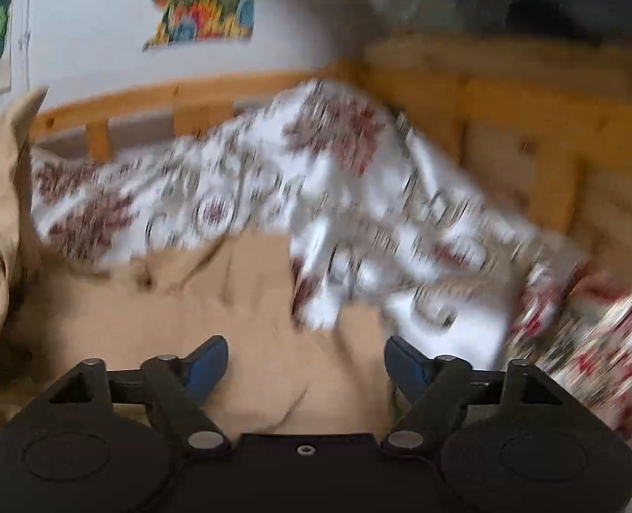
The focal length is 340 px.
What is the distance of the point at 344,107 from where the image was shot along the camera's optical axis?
1.609 feet

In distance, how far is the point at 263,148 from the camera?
45.9 cm

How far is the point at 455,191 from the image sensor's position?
0.350 metres

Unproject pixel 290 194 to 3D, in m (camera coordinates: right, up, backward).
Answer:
(-0.029, 0.071, -0.387)

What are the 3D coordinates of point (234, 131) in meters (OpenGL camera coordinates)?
(-0.134, 0.207, -0.525)

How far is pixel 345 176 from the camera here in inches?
16.26

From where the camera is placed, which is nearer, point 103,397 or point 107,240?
point 103,397

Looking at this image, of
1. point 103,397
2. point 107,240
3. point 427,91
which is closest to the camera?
point 103,397

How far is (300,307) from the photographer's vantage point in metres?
0.244

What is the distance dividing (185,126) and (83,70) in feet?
0.976

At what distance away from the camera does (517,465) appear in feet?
0.141

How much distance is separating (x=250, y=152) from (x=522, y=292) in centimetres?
40.4

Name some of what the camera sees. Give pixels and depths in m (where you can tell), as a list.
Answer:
- floral bedspread (348,200): 0.393 m
- tan garment (193,323)

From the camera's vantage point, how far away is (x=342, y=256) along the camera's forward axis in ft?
0.955

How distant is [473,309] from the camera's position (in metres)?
0.183

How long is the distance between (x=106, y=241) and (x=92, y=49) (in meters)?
0.507

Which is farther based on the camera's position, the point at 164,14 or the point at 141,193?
the point at 164,14

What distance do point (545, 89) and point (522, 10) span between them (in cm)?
8.1
